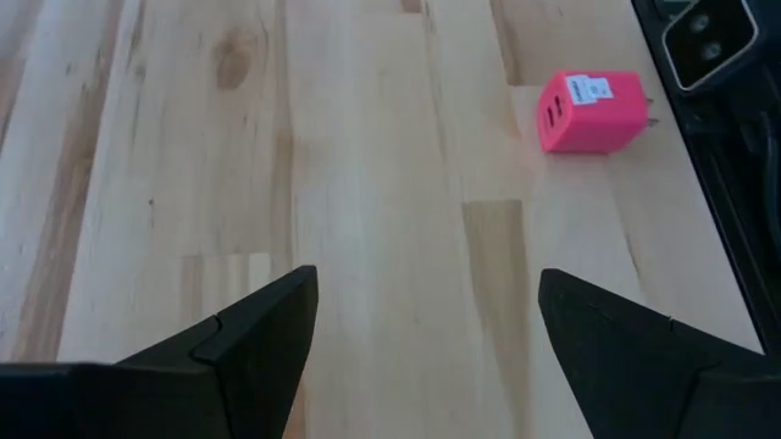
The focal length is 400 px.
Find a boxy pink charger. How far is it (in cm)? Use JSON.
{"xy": [591, 110], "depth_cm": 18.6}
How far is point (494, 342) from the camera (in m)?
0.179
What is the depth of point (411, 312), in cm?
18.1
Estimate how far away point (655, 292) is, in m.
0.191
